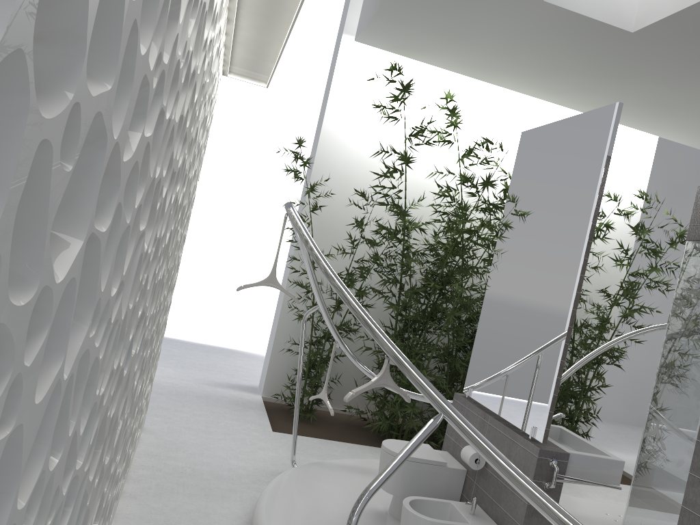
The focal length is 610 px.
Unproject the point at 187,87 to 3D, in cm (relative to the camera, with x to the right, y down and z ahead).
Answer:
(-55, -59, 206)

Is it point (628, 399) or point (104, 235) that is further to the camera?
point (628, 399)

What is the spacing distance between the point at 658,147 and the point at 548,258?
8.40 m

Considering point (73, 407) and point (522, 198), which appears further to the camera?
point (522, 198)

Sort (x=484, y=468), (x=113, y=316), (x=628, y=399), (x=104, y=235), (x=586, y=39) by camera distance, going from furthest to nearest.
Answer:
(x=628, y=399) → (x=586, y=39) → (x=484, y=468) → (x=113, y=316) → (x=104, y=235)

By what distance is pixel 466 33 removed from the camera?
5.42 meters

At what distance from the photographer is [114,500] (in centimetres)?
325

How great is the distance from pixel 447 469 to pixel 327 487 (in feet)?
3.01

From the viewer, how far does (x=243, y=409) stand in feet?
21.1

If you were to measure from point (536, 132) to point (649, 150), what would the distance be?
4.77 meters

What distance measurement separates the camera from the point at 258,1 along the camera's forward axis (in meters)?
3.58

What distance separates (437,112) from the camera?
24.4ft

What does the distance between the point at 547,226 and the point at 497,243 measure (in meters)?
0.63

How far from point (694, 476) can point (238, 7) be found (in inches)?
135

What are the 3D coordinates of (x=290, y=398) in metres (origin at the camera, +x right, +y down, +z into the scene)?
(-0.64, 1.48, 6.61)

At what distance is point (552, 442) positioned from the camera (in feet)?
11.8

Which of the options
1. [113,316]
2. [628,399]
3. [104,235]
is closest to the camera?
[104,235]

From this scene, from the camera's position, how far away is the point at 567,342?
3429mm

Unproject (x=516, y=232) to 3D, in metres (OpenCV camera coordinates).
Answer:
(1.16, -0.21, 4.24)

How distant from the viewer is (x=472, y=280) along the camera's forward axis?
7.67 m

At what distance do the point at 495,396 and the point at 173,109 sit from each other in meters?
2.99

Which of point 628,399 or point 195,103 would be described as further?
point 628,399

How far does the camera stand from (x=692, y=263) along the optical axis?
480cm
